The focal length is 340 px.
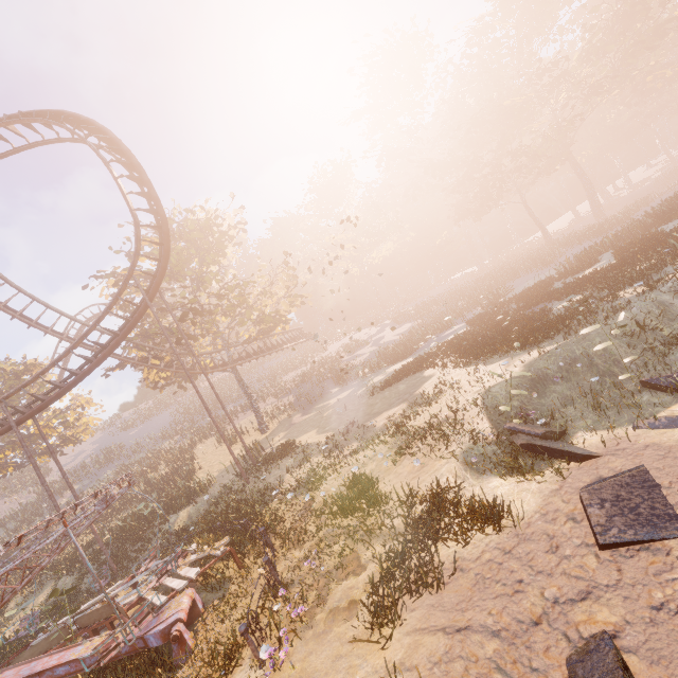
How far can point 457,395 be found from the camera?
1178 cm

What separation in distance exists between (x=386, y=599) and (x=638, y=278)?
14.2 metres

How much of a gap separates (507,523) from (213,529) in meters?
10.9

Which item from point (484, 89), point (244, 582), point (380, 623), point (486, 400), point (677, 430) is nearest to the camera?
point (380, 623)

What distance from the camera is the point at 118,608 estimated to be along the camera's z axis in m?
9.54

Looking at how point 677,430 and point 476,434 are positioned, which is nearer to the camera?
point 677,430

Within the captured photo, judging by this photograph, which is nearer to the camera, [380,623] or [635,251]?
[380,623]

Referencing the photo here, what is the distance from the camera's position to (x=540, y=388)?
10.1 meters

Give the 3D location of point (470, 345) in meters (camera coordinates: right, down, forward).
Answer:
(6.88, 0.36, 17.69)

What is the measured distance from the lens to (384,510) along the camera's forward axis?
7.99 metres

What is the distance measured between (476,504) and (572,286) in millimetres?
15241

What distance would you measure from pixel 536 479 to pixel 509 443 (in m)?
1.44

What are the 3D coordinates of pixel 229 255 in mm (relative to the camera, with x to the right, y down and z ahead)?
(-10133, -7685, 31328)

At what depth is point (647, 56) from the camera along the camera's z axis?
44312mm

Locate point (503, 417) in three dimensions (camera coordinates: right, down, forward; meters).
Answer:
(4.72, 2.26, 9.71)

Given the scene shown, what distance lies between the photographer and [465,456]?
8.70 m

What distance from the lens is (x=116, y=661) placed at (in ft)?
26.5

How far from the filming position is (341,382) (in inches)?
1254

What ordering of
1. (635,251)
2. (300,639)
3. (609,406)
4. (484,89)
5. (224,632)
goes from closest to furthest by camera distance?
(300,639), (224,632), (609,406), (635,251), (484,89)

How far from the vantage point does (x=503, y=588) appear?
5152 mm

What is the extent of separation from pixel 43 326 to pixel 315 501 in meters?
22.5

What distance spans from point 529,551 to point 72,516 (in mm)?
38999

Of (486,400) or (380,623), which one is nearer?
(380,623)
